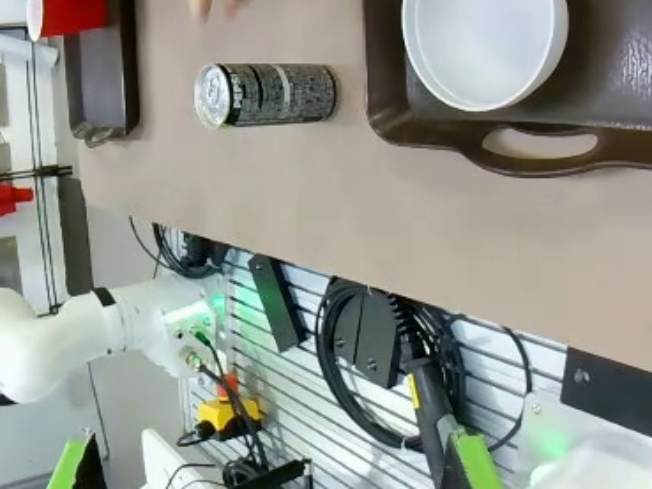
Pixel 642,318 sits thirty-six centimetres from the camera.
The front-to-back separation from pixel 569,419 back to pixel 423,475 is nineteen centimetres.
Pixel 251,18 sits sixty-three centimetres from the camera.
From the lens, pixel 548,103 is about thirty-nine centimetres away.
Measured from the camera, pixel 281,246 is sixty-five centimetres away.
